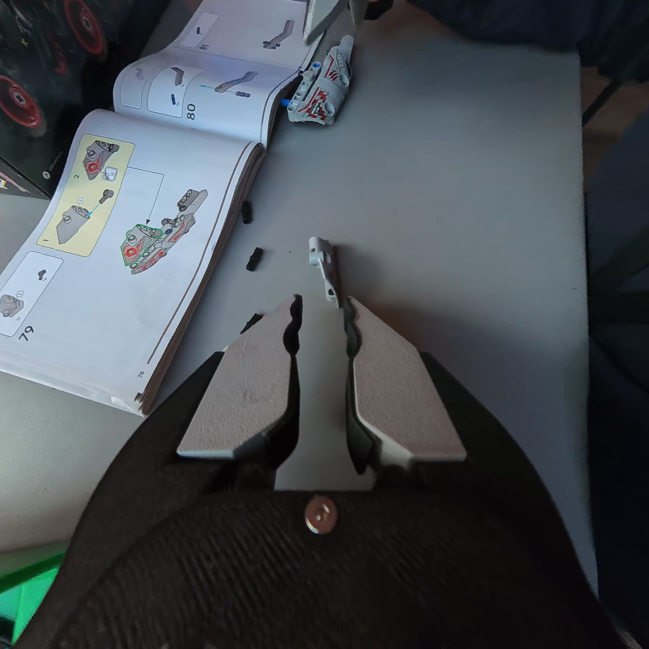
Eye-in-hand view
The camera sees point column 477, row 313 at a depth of 16.8 cm.
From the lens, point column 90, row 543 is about 4.9 cm away.
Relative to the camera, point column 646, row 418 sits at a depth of 13.6 cm.
